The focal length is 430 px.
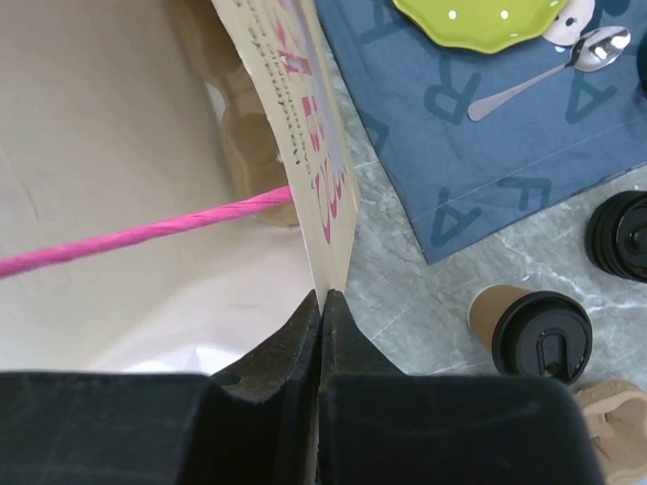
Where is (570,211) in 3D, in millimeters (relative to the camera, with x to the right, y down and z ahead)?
(260, -32, 442)

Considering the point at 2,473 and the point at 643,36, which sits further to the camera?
the point at 643,36

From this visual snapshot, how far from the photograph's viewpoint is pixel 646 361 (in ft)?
1.574

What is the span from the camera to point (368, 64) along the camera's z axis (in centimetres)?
39.6

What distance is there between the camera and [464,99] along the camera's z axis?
1.343 ft

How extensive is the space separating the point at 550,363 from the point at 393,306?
0.496ft

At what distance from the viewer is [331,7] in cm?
38.6

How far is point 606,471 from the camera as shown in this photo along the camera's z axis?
1.410 ft

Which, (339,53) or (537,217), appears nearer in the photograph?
(339,53)

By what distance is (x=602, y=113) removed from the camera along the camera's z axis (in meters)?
0.425

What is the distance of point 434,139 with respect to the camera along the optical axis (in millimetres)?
412

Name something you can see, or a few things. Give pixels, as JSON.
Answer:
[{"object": "twisted pink cord", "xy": [145, 232]}]

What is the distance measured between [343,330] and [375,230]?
325 millimetres

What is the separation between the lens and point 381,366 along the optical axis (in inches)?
3.21

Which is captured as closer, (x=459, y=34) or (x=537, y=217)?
(x=459, y=34)

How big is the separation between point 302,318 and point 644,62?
1.601 ft

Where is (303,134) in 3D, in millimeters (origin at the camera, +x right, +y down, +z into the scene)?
(-7, -37, 149)

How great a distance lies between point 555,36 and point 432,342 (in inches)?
12.84
